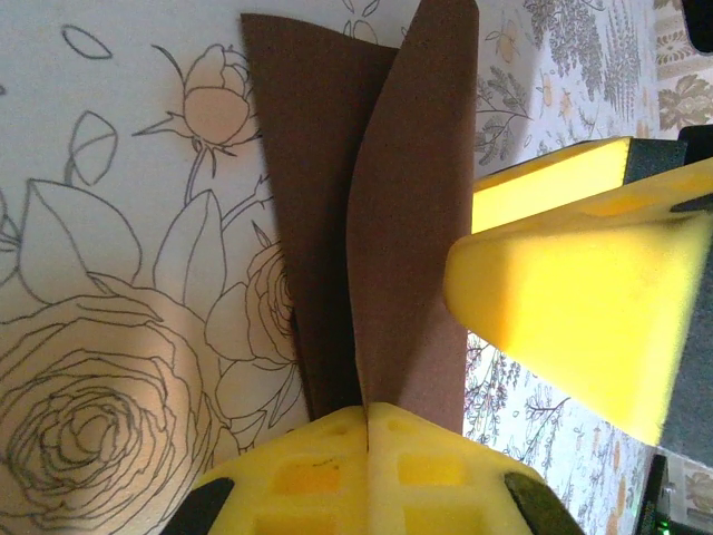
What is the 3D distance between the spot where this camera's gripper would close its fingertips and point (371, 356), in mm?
15

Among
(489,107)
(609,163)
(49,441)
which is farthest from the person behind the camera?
(489,107)

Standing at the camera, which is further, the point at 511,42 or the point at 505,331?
the point at 511,42

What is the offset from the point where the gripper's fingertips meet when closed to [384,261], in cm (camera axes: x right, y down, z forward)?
(0.4, -3.6, 0.7)

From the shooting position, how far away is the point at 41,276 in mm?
57

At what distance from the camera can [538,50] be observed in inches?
7.74

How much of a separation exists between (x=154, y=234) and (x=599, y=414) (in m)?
0.075

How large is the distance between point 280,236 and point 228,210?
12 mm

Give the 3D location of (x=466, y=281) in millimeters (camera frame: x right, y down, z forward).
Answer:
(19, 2, 79)

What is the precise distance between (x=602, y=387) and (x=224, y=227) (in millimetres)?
67

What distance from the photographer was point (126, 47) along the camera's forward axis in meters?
0.065

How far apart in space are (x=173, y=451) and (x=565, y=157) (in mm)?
119

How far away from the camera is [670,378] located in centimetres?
6.1

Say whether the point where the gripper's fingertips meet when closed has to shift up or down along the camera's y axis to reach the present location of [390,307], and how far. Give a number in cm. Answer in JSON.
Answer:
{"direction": "up", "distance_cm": 2.5}

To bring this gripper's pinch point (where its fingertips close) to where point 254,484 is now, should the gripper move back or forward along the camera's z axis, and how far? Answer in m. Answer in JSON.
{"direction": "back", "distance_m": 0.031}

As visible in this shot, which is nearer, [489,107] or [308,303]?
[308,303]

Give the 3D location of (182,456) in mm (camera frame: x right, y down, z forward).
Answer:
(-29, 31, 71)

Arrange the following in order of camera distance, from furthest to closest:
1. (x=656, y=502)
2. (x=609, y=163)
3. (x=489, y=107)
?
1. (x=656, y=502)
2. (x=489, y=107)
3. (x=609, y=163)

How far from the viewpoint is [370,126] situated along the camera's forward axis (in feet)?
0.330

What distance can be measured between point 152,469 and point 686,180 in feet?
0.321

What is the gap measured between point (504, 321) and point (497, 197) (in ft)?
0.173

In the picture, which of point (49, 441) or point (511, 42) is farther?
point (511, 42)

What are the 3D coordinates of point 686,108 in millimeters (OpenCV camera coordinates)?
(395, -193, 519)

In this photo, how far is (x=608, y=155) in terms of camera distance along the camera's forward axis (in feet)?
0.388

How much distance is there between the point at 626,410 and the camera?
0.064 m

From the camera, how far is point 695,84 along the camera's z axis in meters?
0.508

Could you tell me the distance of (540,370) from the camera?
7.3 cm
